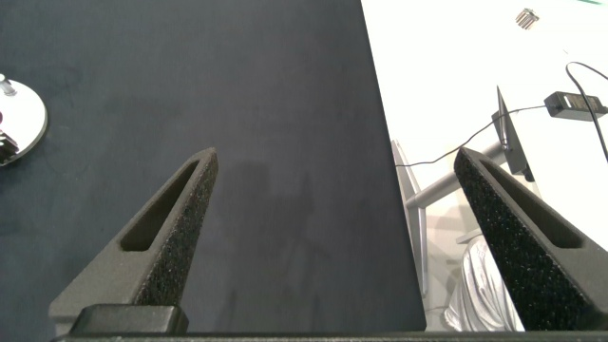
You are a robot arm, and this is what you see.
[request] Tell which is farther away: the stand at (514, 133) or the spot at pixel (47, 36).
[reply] The stand at (514, 133).
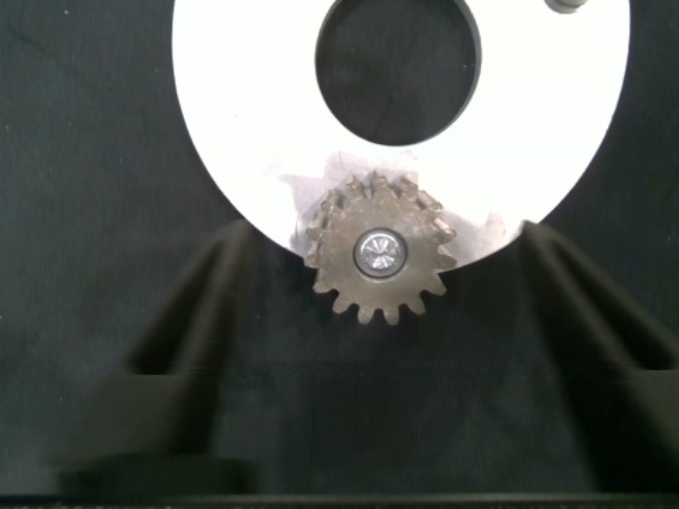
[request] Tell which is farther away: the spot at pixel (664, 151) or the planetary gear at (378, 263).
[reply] The spot at pixel (664, 151).
